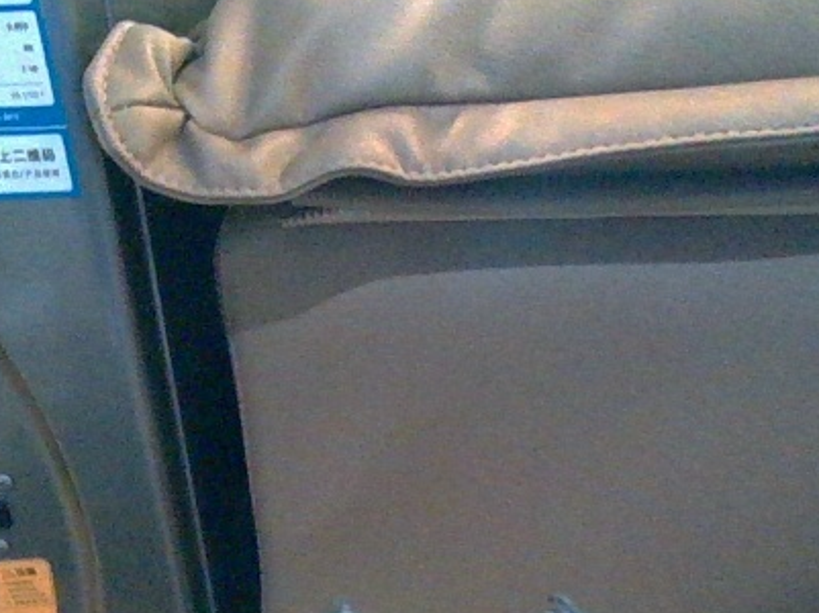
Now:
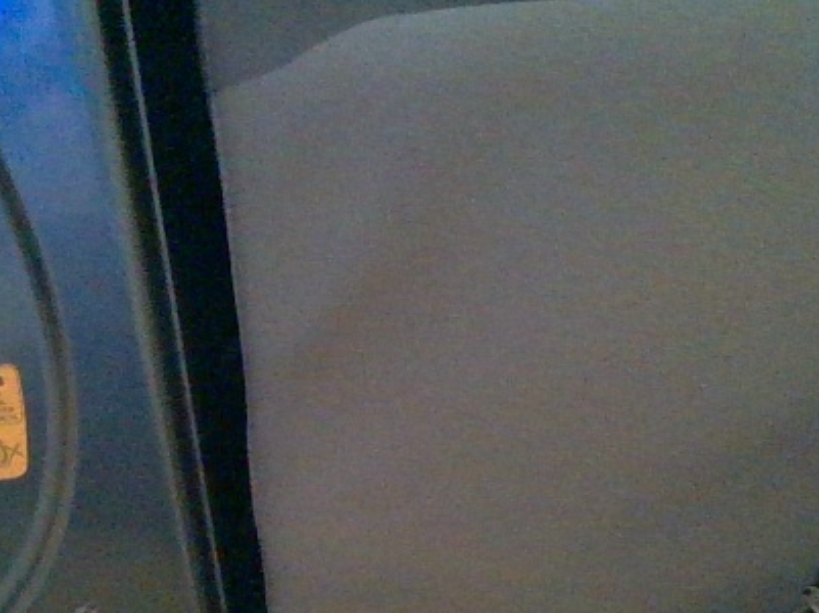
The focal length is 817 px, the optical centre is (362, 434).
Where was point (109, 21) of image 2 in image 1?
[134, 280]
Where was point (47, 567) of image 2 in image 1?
out of view
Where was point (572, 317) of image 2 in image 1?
[564, 519]
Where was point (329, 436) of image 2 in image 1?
[339, 608]
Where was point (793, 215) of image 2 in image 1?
[768, 440]
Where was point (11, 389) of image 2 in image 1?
[42, 578]
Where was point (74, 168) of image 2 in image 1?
[102, 402]
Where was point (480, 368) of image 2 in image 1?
[479, 558]
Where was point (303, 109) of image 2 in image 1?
[313, 347]
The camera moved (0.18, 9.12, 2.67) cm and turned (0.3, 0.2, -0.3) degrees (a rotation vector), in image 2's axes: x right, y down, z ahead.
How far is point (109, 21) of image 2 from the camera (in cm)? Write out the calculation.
In image 1: (134, 280)
Lens distortion: small
Without the rotation = (134, 280) rotated by (-0.3, -0.2, 0.3) degrees = (132, 283)
Disparity in y = 283 - 21 = 262 px
Pixels from centre = 283 - 434 = -151 px
Depth = (focal length * move down - pixels from centre * move ahead) / disparity = (817 * 9.12 - (-151) * 2.67) / 262 = (7451.04 - (-403.17)) / 262 = 7854.21 / 262 = 30.0 cm
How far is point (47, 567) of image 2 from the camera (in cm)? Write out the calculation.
In image 1: out of view, so can't triangulate
Depth by eye ≈ 41.9 cm
